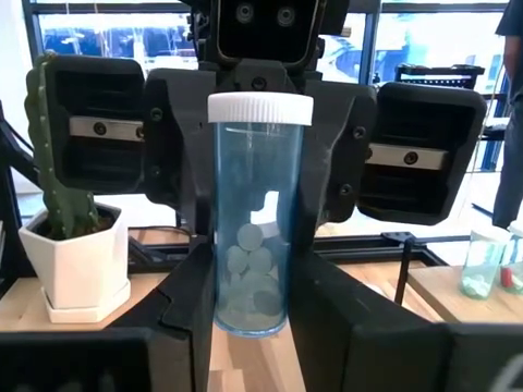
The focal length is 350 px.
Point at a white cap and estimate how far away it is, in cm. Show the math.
Location: (268, 108)
Edges: (208, 106), (311, 109)
Size in pixels = √((311 − 208)² + (109 − 106)²) = 103 px
Physical size ≈ 2.6 cm
Depth = focal length × physical size ÷ size in pixels = 350 × 2.6 ÷ 103 = 8.8 cm
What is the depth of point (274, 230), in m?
0.090
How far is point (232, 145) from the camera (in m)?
0.087
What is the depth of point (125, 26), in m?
3.347
